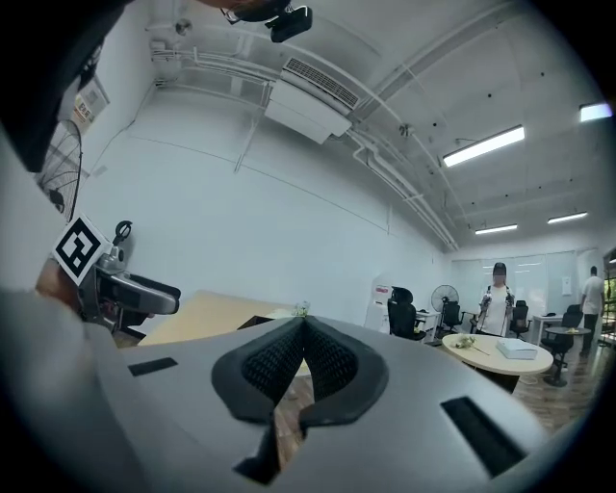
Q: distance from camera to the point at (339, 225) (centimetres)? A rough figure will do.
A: 186
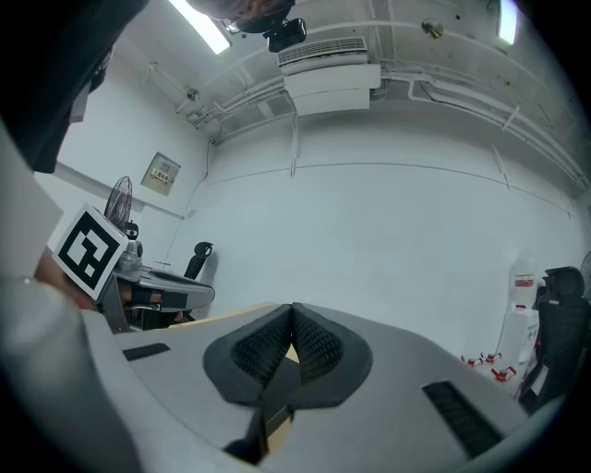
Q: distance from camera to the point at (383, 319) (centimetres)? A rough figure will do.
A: 78
